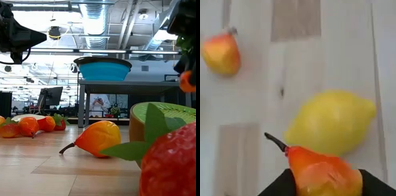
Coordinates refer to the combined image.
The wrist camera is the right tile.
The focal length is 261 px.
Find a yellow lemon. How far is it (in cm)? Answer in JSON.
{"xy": [330, 121], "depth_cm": 16.1}
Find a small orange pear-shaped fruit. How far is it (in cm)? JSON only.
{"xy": [321, 187], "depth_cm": 8.8}
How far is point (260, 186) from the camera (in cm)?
19.7
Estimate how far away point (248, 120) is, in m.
0.216
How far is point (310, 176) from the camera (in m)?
0.092
